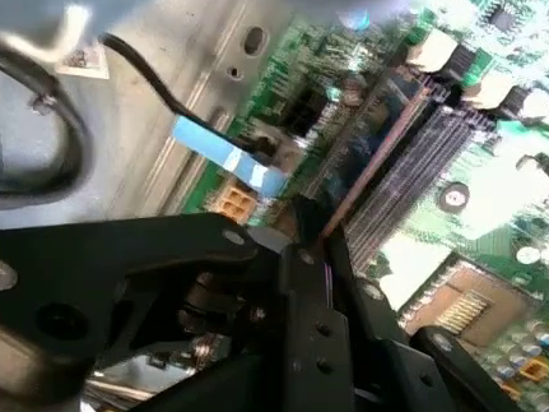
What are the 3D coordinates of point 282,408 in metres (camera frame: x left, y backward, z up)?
(-0.001, -0.068, -0.028)

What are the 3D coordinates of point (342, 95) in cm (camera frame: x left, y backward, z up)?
(-2.1, -15.5, 3.4)

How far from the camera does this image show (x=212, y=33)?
0.162 m

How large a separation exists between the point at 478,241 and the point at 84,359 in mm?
157

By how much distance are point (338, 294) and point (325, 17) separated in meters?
0.080

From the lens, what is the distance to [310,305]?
0.099 metres

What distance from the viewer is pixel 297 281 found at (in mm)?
107

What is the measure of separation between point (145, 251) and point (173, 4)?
97 millimetres

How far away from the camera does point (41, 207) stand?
0.192 metres

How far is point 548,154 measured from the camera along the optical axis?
6.63 inches

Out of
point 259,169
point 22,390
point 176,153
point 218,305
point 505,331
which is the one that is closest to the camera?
point 22,390

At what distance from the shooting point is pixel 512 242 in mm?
185

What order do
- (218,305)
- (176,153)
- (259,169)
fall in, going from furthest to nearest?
(176,153) → (259,169) → (218,305)

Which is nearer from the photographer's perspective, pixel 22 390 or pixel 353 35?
pixel 22 390

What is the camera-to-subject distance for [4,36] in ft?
0.481

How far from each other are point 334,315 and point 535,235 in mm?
121

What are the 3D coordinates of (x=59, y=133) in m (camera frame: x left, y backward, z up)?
(0.075, -0.178, 0.025)

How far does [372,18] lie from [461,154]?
5.4 cm

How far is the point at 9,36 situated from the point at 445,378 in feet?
0.481

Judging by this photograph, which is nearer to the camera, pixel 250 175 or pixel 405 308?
pixel 250 175

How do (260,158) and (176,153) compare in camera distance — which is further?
(176,153)

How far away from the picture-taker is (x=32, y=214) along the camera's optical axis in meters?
0.193

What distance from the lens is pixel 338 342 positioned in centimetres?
8.9
